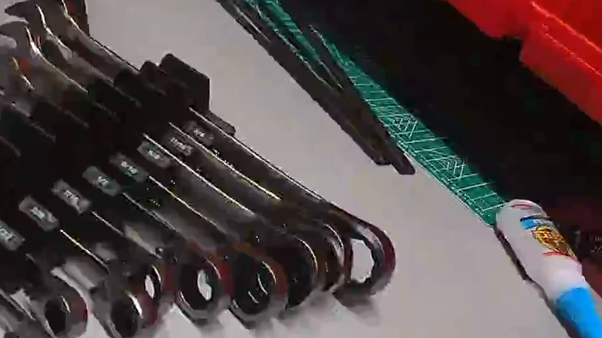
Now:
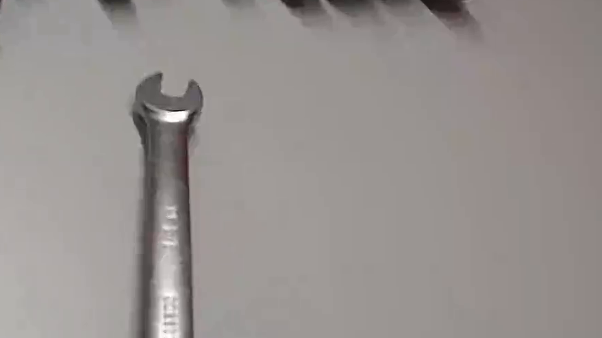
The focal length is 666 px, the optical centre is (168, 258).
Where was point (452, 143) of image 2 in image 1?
out of view
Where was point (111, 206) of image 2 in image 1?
out of view
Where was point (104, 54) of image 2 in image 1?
out of view
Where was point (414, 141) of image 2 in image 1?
out of view
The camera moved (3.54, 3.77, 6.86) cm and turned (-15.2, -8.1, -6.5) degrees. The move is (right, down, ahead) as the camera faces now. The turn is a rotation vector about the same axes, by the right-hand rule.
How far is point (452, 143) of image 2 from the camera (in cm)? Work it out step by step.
Same point in image 1: out of view, so can't triangulate
Estimated depth ≈ 18.4 cm
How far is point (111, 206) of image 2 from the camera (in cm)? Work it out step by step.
Same point in image 1: out of view, so can't triangulate
Estimated depth ≈ 14.5 cm
